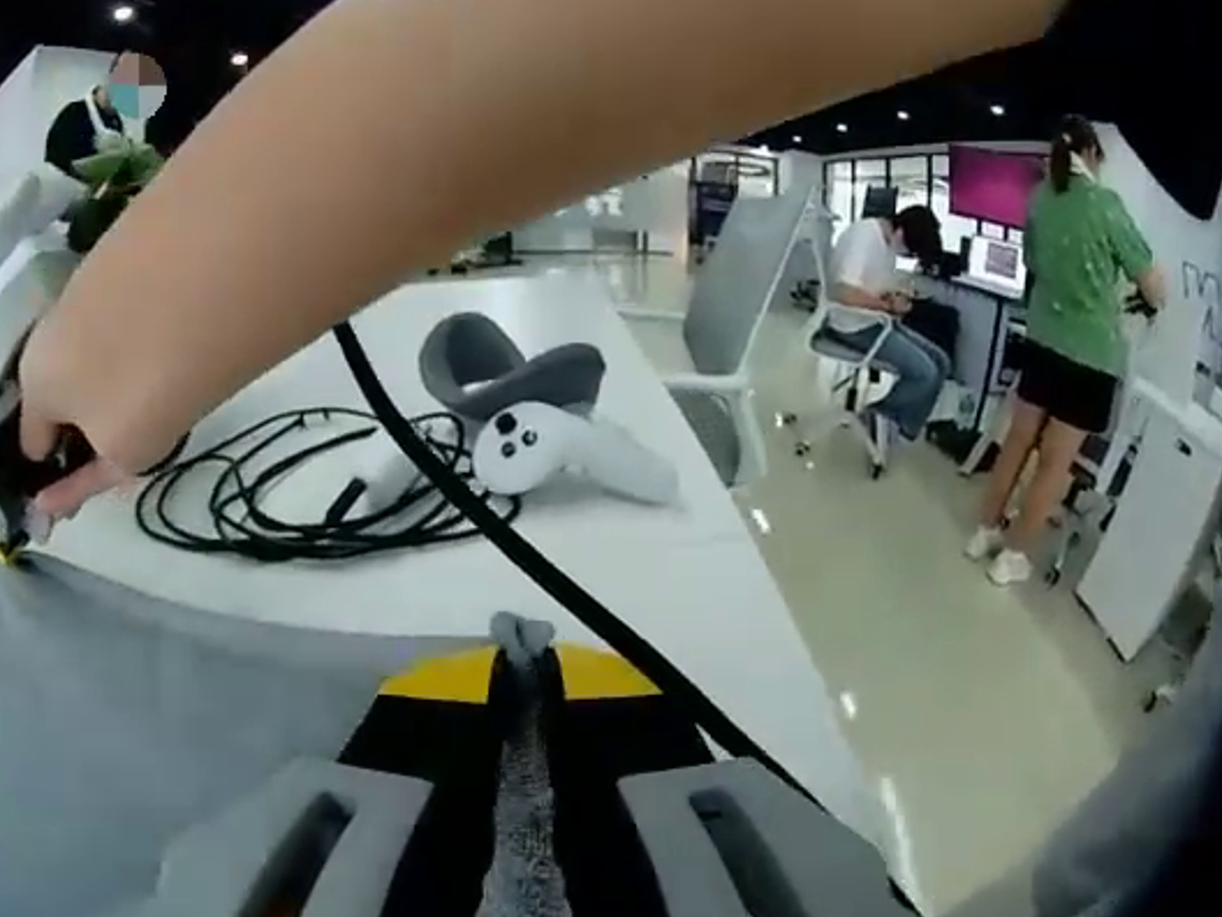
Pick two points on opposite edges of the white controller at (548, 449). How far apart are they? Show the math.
Actual size ≈ 12.1 cm
Edges: (476, 445), (658, 456)
Apparent size = √((658 - 476)² + (456 - 445)²) = 182 px
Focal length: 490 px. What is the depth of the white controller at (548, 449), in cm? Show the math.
Distance = focal length × actual size / apparent size = 490 × 12.1 / 182 = 32.6 cm
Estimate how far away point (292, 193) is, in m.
0.058
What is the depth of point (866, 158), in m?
4.746
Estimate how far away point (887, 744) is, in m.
0.749
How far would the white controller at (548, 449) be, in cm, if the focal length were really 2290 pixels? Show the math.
Distance = focal length × actual size / apparent size = 2290 × 12.1 / 182 = 152.2 cm
